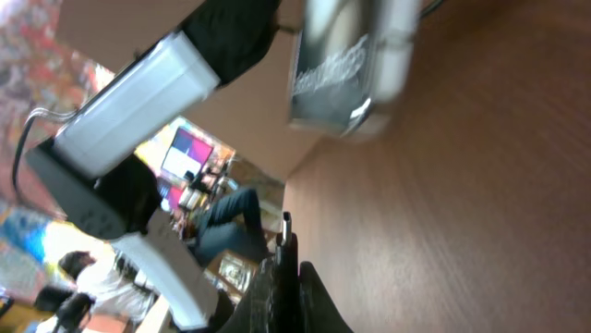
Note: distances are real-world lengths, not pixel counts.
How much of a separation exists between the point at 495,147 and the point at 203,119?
734 millimetres

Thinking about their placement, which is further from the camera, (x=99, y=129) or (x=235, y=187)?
(x=235, y=187)

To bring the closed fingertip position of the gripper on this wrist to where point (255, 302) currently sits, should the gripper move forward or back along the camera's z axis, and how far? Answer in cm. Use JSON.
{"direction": "back", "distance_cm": 2.9}

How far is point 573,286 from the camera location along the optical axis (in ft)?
0.737

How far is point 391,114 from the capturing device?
0.601m

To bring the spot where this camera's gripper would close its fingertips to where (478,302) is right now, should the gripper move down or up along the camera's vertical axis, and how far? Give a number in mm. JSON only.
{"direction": "down", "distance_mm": 92}

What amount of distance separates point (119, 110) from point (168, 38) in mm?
84

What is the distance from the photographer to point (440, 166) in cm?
41.1

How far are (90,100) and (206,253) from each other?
1401mm

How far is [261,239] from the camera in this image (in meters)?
1.670

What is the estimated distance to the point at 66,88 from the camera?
2389mm

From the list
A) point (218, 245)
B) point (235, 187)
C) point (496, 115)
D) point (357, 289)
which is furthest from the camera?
point (235, 187)

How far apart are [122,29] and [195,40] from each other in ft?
2.150

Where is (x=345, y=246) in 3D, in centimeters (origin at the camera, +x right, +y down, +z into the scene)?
(8.9, 13.6, 50.3)

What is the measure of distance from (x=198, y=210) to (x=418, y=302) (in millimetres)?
1800

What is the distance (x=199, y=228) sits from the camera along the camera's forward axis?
5.638 ft

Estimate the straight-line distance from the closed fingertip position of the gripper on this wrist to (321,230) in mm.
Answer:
519

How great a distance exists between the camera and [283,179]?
0.989 m

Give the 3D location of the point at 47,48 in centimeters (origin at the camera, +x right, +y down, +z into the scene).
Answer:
(-186.4, -88.8, 225.6)

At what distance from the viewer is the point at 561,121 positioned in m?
0.297

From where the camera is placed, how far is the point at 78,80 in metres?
2.371

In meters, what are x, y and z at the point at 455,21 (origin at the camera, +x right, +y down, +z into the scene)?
(0.315, -0.278, 0.575)

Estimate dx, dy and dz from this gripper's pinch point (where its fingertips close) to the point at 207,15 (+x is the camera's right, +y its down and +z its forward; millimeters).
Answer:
(-64, -147, 128)

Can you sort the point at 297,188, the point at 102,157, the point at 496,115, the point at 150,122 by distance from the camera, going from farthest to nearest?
the point at 297,188 > the point at 496,115 > the point at 102,157 > the point at 150,122

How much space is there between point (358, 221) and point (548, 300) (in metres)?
0.289

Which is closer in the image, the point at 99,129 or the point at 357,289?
the point at 99,129
